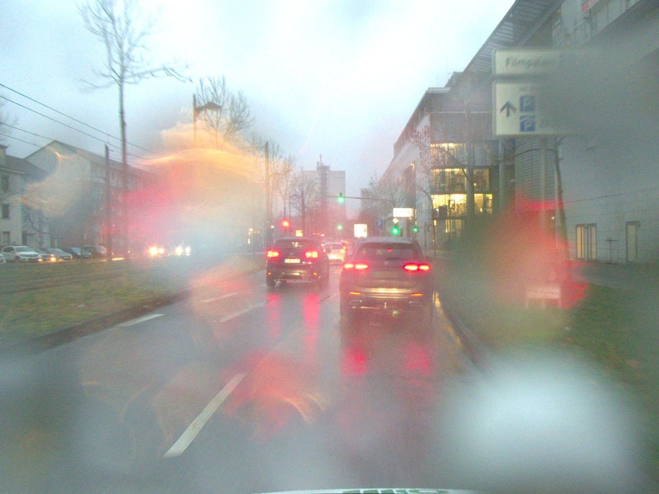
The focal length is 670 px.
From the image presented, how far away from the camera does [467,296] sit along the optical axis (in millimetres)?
15133

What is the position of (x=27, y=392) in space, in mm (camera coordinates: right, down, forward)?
(-3065, 1414, 6915)

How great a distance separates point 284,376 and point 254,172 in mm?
37473

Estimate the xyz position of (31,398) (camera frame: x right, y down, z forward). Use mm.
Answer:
(-2938, 1427, 6733)

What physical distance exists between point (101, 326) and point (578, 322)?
7.89 m

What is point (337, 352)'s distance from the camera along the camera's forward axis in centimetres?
1218

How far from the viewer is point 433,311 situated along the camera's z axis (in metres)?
12.2

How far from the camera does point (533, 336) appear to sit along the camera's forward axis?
912cm

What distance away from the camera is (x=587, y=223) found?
39.3 meters

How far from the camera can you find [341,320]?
40.2 feet

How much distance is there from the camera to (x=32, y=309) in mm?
13067

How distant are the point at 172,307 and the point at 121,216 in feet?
12.2

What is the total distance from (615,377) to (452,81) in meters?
7.10

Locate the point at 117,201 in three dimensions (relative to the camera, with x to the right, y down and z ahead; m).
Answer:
(-5.53, -1.12, 17.68)

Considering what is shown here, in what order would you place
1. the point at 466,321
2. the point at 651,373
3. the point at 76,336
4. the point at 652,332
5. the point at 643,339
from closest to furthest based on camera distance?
the point at 651,373 → the point at 643,339 → the point at 652,332 → the point at 76,336 → the point at 466,321

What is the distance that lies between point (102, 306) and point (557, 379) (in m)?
9.71

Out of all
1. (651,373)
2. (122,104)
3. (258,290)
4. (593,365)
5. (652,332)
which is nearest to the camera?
(651,373)

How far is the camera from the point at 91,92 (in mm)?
17682

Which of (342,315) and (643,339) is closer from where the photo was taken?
(643,339)

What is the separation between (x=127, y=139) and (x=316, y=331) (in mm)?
8645

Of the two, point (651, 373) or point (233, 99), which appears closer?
point (651, 373)

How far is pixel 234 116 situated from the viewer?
29782mm

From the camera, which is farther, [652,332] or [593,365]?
[652,332]
